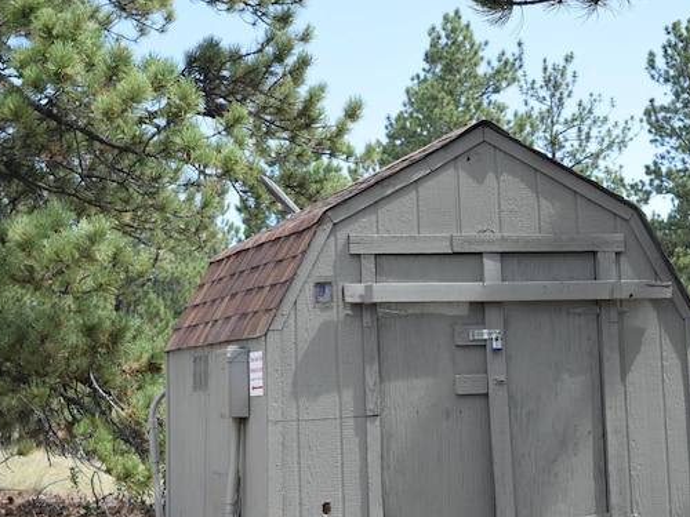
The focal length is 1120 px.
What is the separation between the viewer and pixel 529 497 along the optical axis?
7705mm

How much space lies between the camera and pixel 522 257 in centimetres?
795

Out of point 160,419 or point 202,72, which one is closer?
point 160,419

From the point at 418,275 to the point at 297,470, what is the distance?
158 centimetres

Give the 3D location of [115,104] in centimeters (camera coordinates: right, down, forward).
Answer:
(-237, -160, 1163)

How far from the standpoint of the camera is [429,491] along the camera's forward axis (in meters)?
7.59

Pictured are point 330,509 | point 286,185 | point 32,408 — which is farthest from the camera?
point 286,185

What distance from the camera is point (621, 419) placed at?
791 cm

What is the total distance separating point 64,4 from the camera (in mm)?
13733

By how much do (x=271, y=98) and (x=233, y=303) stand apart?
7735 mm

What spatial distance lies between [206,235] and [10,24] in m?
3.34

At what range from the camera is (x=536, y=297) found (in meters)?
7.77

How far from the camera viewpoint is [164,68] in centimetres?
1217

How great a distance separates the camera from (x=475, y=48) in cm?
2792

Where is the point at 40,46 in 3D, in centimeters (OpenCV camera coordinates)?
(-310, -217, 1152)

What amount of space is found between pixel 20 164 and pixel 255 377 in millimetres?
6989

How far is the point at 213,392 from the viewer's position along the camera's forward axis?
8254 millimetres

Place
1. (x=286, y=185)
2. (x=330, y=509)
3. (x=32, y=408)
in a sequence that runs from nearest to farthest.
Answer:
(x=330, y=509)
(x=32, y=408)
(x=286, y=185)

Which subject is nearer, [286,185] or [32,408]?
[32,408]

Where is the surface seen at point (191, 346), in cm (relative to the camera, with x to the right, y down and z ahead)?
(-123, 70, 894)

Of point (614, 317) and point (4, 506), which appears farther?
point (4, 506)

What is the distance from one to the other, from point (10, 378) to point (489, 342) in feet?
20.9

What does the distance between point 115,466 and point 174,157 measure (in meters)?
3.42
